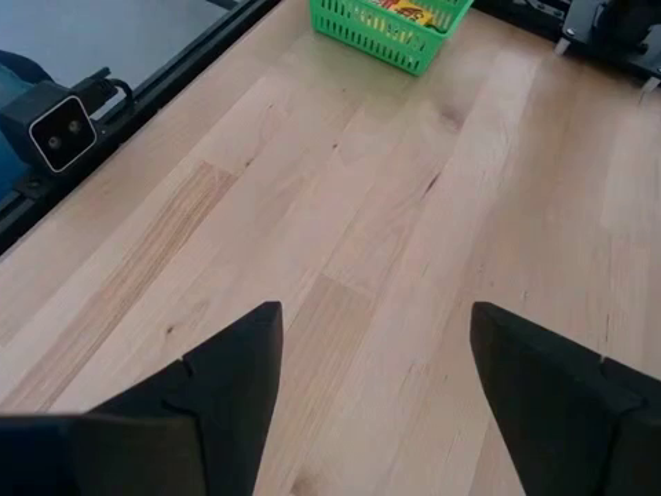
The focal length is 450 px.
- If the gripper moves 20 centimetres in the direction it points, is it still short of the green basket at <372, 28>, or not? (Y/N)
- Y
